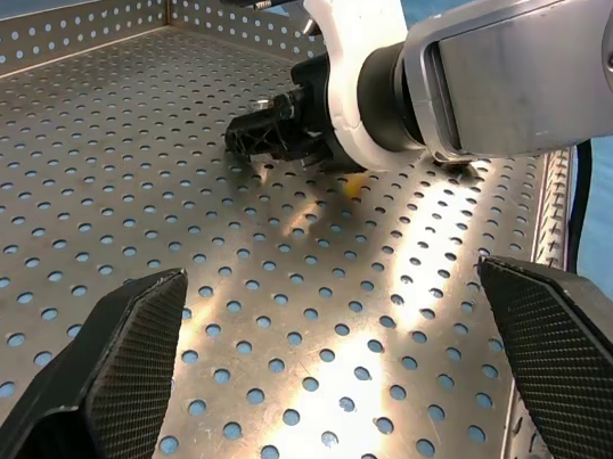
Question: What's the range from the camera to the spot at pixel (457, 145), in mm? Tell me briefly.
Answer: Depth: 181mm.

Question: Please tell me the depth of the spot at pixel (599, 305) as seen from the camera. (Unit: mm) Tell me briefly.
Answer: The spot at pixel (599, 305) sits about 76mm away.

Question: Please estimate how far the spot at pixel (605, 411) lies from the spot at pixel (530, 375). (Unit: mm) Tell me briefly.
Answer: That's roughly 20mm.

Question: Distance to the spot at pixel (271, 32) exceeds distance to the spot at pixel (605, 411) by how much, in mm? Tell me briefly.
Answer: It's 365mm deeper.

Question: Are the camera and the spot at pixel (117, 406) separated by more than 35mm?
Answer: yes

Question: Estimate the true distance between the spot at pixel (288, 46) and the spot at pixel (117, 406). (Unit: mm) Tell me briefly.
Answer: 417mm

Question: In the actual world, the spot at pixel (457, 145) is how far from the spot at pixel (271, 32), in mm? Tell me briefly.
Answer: Approximately 311mm.

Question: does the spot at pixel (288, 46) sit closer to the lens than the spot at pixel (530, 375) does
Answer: no

